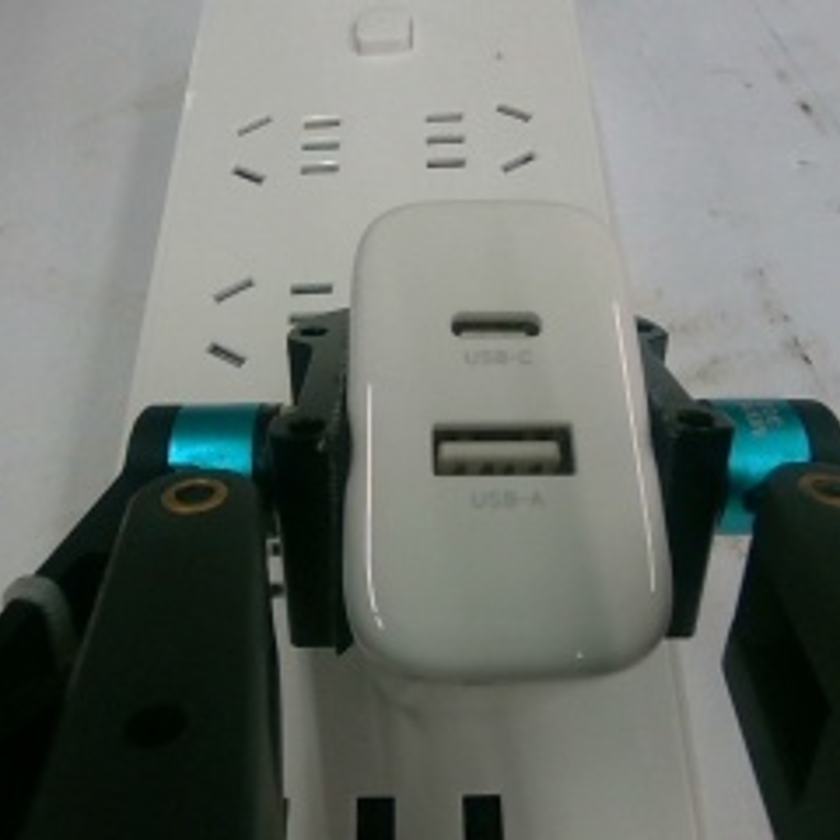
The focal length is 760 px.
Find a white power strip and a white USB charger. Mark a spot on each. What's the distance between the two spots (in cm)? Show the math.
White power strip: at (369, 159), depth: about 15.3 cm
White USB charger: at (502, 435), depth: about 9.0 cm
Difference across the image: about 5.7 cm
Depth difference = 15.3 - 9.0 = 6.3 cm
Straight-line distance = sqrt(difference across the image^2 + depth difference^2) = sqrt(5.7^2 + 6.3^2) = 8.5 cm
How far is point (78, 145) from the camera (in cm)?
20.2
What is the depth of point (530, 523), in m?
0.085
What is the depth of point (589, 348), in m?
0.094
